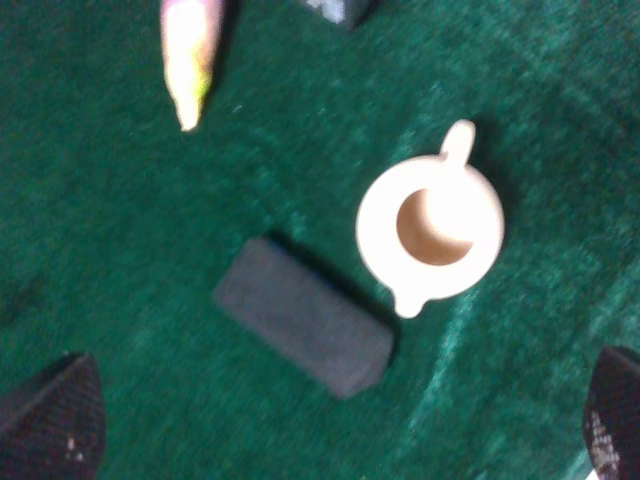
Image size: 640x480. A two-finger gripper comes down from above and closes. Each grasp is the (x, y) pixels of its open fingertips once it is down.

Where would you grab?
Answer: [[273, 361], [341, 270]]

